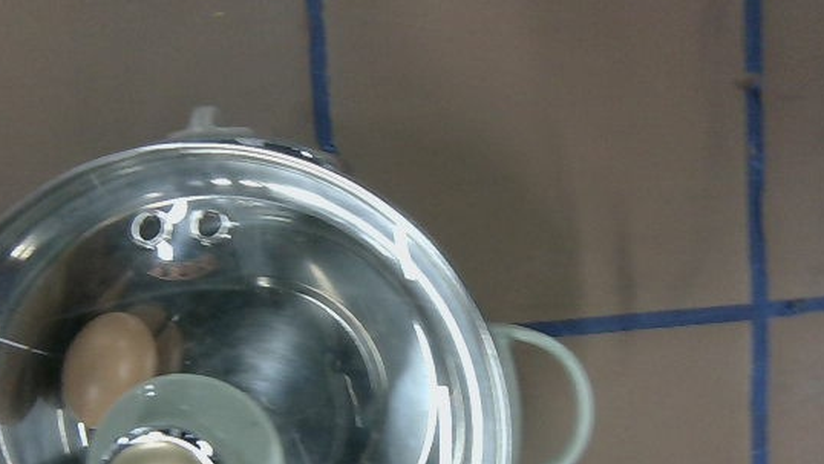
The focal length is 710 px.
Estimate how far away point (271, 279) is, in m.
0.363
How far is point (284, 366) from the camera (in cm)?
37.5
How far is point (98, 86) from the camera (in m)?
0.397
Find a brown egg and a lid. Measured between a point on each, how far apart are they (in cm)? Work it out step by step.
Brown egg: at (111, 357), depth: about 34.2 cm
Lid: at (328, 285), depth: about 35.8 cm
Offset across the image: about 11.0 cm
Depth offset = 35.8 - 34.2 = 1.6 cm
Total distance = sqrt(offset across the image^2 + depth offset^2) = sqrt(11.0^2 + 1.6^2) = 11.1 cm
